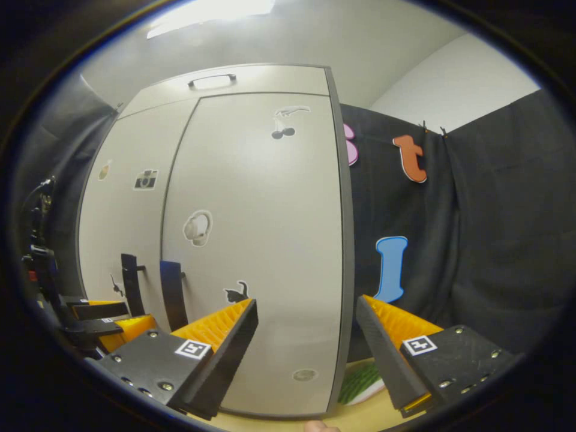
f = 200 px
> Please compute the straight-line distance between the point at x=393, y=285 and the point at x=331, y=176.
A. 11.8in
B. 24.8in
B. 24.8in
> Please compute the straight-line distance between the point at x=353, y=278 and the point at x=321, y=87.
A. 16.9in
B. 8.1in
A. 16.9in
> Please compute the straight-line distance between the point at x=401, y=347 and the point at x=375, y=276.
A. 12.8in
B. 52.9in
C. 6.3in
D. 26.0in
D. 26.0in
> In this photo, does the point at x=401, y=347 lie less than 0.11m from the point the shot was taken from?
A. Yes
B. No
A. Yes
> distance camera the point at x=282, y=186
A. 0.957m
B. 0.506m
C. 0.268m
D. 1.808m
C. 0.268m
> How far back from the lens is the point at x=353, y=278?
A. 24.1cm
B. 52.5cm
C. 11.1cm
A. 24.1cm
